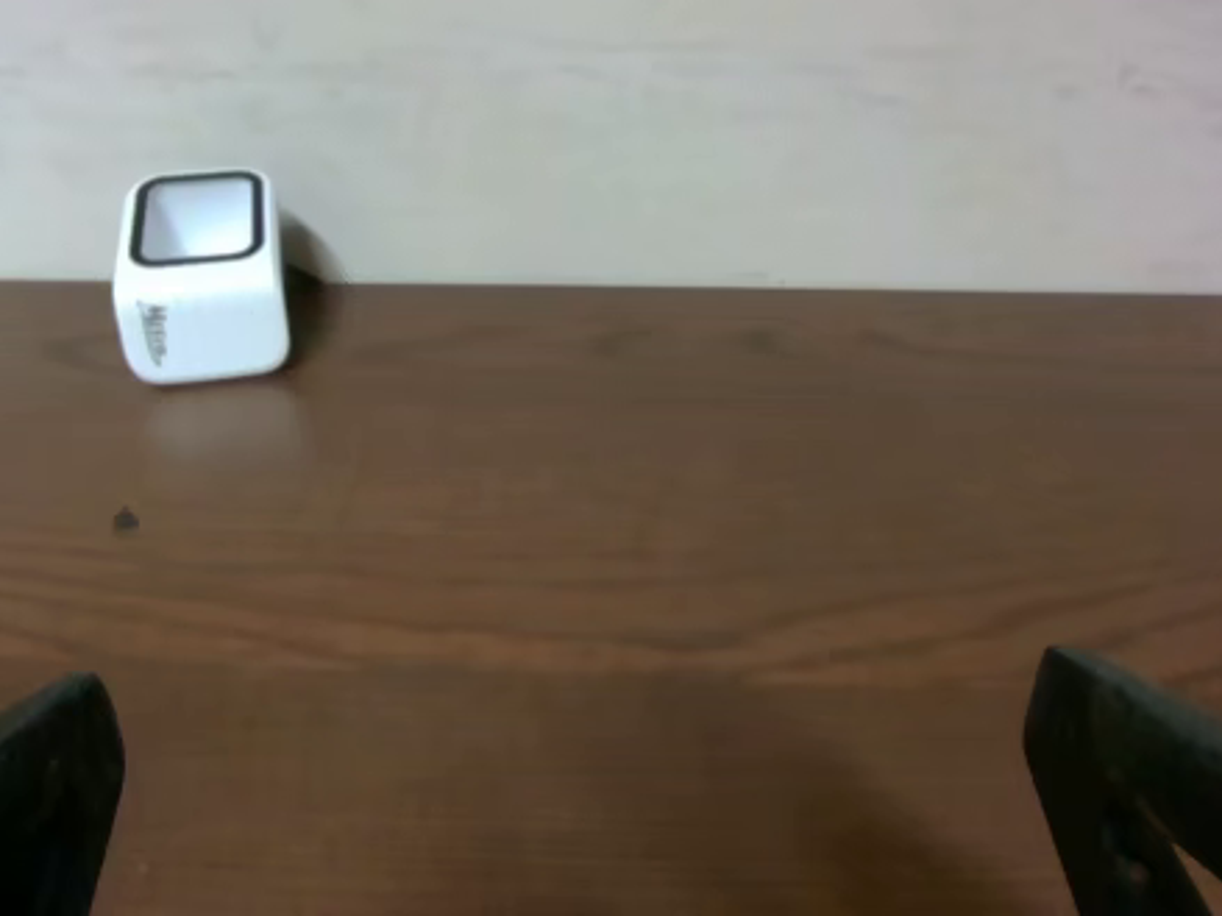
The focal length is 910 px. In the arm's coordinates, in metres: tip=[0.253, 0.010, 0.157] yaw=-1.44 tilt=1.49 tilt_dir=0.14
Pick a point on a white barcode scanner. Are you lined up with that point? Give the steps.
White barcode scanner: at (201, 271)
Spot straight below the gripper: below the picture
Offset right in the picture ≈ -0.190 m
Offset up in the picture ≈ 0.378 m
Picture right, in the arm's axes = (cos(yaw), sin(yaw)) = (cos(-1.44), sin(-1.44)) = (0.130, -0.991)
Picture up, in the arm's axes = (-sin(yaw), cos(yaw)) = (0.991, 0.130)
Move = offset right × picture right + offset up × picture up = -0.190 × (0.130, -0.991) + 0.378 × (0.991, 0.130) = (0.350, 0.237) m
Target = tip + move = (0.253, 0.010) + (0.350, 0.237) = (0.603, 0.247) m
Length of the move = √(0.350² + 0.237²) = 0.423 m
Lined up (within 0.02 m)? 0.423 ≥ 0.02, so no
